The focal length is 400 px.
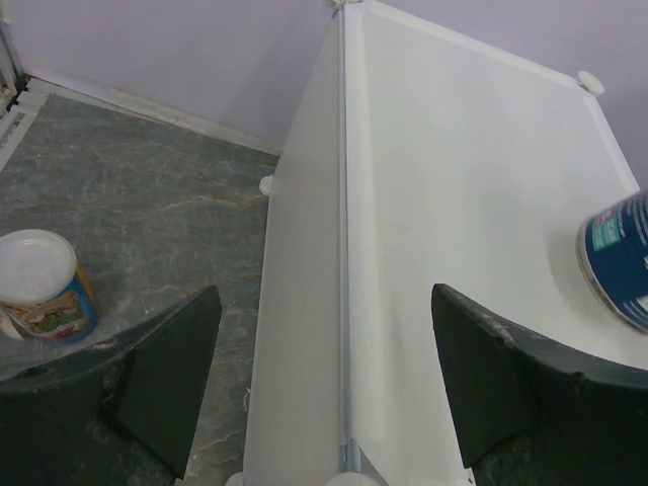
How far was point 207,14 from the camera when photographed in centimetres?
48.0

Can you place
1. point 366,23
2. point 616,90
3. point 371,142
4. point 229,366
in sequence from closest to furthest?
point 371,142
point 366,23
point 229,366
point 616,90

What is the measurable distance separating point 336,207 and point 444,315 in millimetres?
133

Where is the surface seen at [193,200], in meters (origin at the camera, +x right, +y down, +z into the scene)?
(-0.193, -0.058, 0.558)

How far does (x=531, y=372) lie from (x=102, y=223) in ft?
1.771

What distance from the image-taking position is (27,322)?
0.347m

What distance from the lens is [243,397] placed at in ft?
1.497

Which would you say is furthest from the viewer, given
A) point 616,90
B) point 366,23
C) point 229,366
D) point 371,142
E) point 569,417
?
point 616,90

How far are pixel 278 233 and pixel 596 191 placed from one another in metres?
0.318

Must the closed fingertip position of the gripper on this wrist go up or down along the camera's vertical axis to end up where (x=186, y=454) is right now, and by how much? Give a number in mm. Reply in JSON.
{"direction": "down", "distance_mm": 44}

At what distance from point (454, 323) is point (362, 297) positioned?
0.098m

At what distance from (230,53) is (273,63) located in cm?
5.8

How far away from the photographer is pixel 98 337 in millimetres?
436

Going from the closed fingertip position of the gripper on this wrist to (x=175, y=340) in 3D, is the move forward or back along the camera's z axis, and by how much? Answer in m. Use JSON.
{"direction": "back", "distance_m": 0.040}

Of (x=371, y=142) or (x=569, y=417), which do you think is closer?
(x=569, y=417)

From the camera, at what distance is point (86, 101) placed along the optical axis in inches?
22.81

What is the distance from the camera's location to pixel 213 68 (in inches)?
21.31

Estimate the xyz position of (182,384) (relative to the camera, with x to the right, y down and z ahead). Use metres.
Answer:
(-0.043, 0.041, 0.114)

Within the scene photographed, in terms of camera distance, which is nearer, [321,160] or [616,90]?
[321,160]

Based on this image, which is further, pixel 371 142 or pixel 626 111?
pixel 626 111

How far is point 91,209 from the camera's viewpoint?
50.4 cm

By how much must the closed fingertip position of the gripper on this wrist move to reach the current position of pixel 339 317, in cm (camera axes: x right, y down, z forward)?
(0.7, 2.1, 6.1)

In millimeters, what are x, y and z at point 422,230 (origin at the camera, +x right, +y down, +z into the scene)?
(59, -8, 253)

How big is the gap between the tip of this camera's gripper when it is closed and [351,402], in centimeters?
6.7

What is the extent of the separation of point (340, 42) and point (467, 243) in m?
0.195

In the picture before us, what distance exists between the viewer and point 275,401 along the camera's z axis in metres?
0.323

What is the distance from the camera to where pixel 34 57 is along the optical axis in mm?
559
